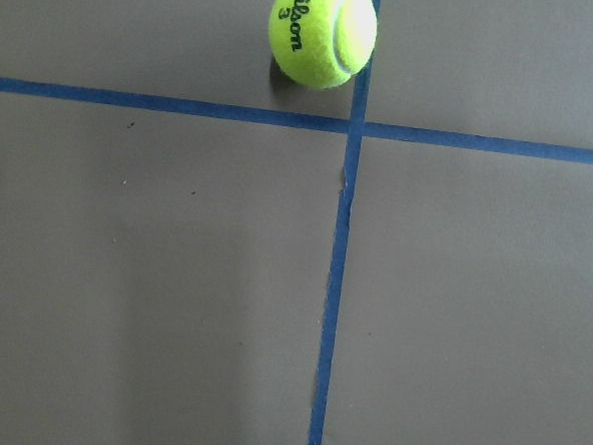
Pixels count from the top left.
Are the camera and the spot at x=548, y=53 separated by more than 500 millimetres? (Y/N)
N
Are the camera and the spot at x=412, y=286 separated by more than 210 millimetres? (Y/N)
Y
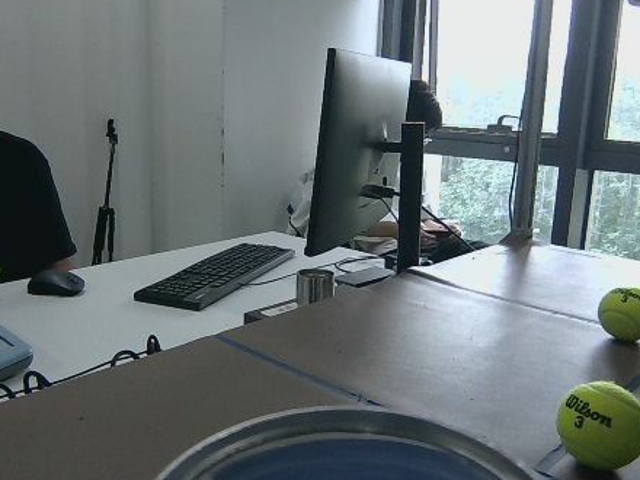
Are the camera and the spot at x=122, y=409 separated by more than 1000 millimetres? (Y/N)
N
Are the camera and the spot at x=505, y=389 separated by more than 300 millimetres? (Y/N)
Y
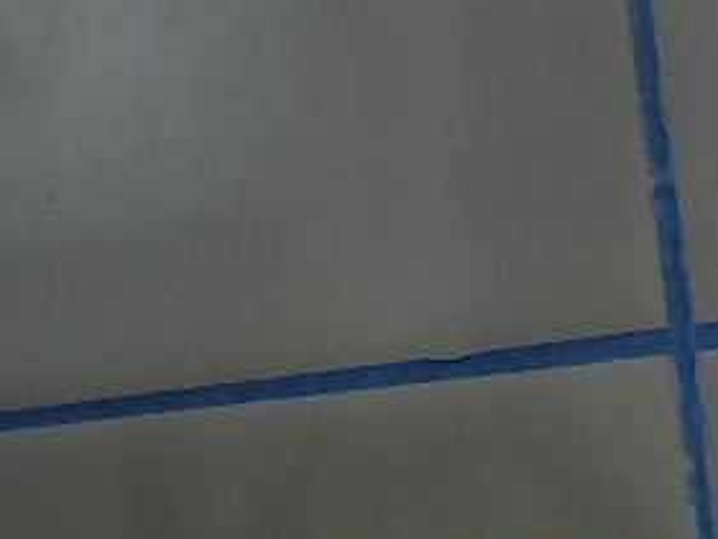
Are the camera and the spot at x=290, y=131 separated by more than 1200 millimetres? (Y/N)
N
Are the camera and the spot at x=668, y=85 separated by more than 900 millimetres? (Y/N)
N
